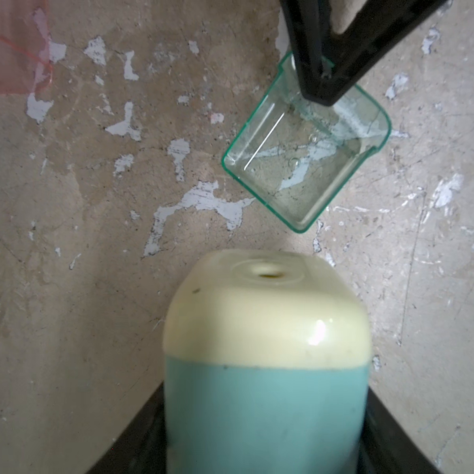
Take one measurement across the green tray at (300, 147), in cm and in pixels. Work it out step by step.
Physical size ≈ 6.3 cm
Edge pixels: (261, 100), (348, 178)
Size in pixels = √((348 − 261)² + (178 − 100)²) = 117 px
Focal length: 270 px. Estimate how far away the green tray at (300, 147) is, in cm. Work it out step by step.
Depth = focal length × physical size / size in pixels = 270 × 6.3 / 117 = 14.5 cm
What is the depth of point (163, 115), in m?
0.153
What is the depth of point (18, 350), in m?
0.169
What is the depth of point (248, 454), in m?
0.063
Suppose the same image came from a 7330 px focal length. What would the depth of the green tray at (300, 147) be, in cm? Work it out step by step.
Depth = focal length × physical size / size in pixels = 7330 × 6.3 / 117 = 394.7 cm
